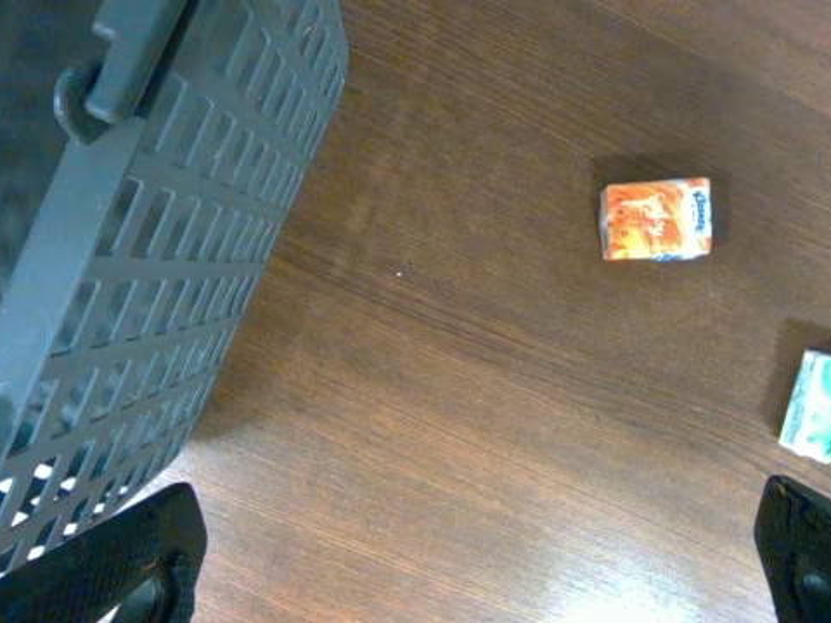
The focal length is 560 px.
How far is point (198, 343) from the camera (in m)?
0.33
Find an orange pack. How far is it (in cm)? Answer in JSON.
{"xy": [658, 224], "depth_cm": 39.6}
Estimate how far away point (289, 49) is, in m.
0.27
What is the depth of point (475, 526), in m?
0.43
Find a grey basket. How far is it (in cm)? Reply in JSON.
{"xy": [111, 317], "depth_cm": 21.1}
